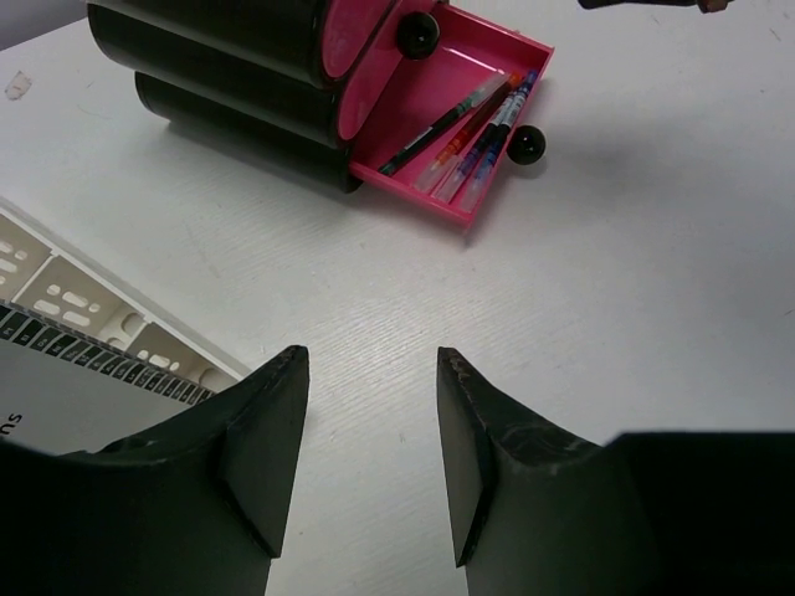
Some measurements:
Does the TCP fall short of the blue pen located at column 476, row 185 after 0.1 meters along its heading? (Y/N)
Y.
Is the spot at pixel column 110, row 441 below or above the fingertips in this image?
Below.
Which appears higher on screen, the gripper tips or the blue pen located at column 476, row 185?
The blue pen located at column 476, row 185.
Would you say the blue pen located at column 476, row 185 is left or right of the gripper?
Right.
